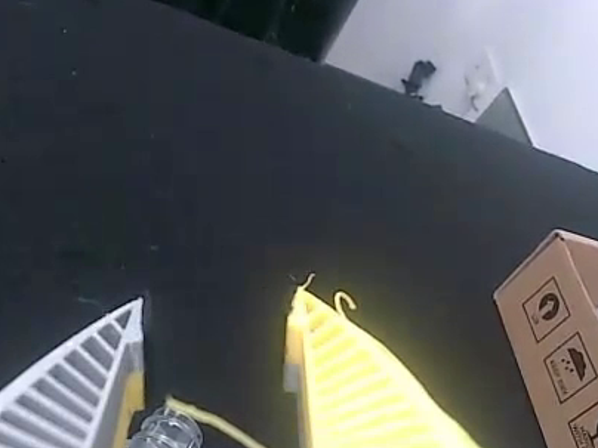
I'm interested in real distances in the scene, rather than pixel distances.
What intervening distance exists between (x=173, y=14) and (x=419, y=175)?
0.631 ft

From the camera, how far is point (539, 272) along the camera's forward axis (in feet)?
1.195

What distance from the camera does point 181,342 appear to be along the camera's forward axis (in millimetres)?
261

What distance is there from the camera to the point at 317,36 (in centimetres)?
199.9

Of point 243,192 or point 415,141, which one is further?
point 415,141

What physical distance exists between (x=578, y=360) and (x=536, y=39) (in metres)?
1.460

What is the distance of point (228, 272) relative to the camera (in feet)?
0.983

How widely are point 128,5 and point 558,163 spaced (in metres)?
0.336

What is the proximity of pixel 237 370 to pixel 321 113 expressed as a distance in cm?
21.8

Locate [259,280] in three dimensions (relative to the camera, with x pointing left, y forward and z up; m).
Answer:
(0.018, 0.308, -0.026)

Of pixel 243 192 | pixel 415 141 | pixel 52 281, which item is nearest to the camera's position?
pixel 52 281

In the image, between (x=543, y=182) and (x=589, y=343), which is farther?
(x=543, y=182)

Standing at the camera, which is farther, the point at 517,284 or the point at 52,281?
the point at 517,284

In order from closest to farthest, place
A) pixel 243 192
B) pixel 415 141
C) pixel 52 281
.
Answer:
pixel 52 281
pixel 243 192
pixel 415 141

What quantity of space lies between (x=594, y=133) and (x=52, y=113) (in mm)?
1279

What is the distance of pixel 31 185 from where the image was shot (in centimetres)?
28.4

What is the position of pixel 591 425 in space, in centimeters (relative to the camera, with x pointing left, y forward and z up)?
(-12.3, 30.4, -8.5)

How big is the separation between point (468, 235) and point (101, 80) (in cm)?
23.1

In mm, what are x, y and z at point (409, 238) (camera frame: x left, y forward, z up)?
(-61, 385, -8)

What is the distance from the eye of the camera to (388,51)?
6.630ft

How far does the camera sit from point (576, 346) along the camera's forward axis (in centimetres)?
32.5

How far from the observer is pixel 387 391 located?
10.5cm

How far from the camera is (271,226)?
1.108 feet
